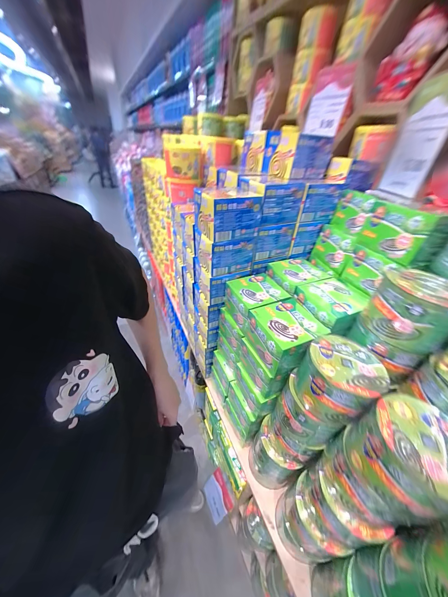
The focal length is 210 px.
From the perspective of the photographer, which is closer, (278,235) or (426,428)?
(426,428)

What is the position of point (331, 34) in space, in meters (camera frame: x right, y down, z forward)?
(0.421, -1.032, 0.813)

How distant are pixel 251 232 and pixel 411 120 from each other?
0.442 metres

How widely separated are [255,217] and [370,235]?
0.923ft

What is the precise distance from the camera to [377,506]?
0.321 m

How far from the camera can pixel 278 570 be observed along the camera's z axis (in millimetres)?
648

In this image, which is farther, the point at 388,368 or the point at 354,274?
the point at 354,274

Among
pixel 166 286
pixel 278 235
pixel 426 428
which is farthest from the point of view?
pixel 166 286

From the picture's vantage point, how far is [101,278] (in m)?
0.349

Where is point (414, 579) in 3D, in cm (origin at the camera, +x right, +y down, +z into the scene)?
(28.2, 41.6, 30.8)

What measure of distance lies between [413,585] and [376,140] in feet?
3.660

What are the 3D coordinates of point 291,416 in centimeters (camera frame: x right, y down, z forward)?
(14.6, 25.4, 44.7)

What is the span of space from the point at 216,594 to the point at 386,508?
46.46 inches

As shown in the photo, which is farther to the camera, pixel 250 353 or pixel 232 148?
pixel 232 148

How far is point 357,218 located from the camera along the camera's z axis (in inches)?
23.02

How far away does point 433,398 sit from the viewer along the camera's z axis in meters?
0.343

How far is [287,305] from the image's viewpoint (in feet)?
1.760

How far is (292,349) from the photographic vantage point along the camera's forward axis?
42.7 cm

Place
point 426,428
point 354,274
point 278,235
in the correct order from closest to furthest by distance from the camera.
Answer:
point 426,428, point 354,274, point 278,235

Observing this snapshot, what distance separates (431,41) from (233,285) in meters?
0.908

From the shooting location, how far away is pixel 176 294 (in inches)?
51.03

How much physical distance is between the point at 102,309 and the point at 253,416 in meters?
0.493

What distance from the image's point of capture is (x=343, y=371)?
38.1cm
